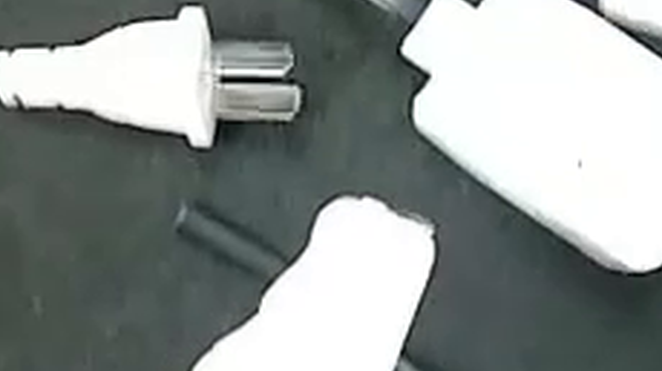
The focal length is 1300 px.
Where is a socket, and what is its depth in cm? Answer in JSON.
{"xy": [579, 116], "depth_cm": 21.9}
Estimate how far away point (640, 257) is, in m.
0.221
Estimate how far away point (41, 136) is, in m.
0.239
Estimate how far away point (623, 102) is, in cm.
21.7
